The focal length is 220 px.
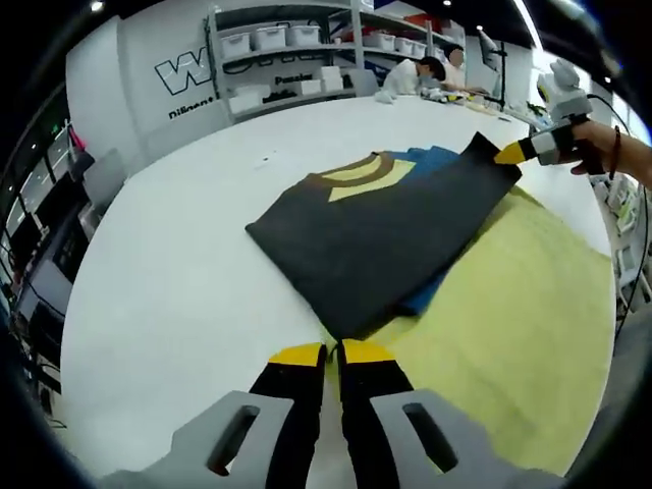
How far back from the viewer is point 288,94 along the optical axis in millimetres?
1693

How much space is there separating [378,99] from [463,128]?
506 millimetres

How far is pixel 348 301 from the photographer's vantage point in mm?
142

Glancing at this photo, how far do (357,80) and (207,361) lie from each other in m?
2.054

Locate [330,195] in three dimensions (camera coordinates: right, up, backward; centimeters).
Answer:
(-0.1, 5.7, -23.9)

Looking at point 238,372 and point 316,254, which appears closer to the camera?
point 238,372

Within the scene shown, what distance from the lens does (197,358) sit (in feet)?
0.393

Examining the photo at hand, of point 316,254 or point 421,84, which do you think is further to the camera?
point 421,84

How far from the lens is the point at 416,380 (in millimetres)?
102

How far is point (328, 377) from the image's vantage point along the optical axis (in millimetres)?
110

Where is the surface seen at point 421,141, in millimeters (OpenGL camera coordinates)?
(184, 212, -376)

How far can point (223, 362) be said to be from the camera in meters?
0.119

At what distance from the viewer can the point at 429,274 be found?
0.150 m

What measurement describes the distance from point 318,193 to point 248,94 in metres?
1.881

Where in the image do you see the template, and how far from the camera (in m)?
(508, 306), 0.123 m

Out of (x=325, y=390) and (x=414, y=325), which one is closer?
(x=325, y=390)

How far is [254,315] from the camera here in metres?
0.145

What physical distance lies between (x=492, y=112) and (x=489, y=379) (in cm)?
141.7
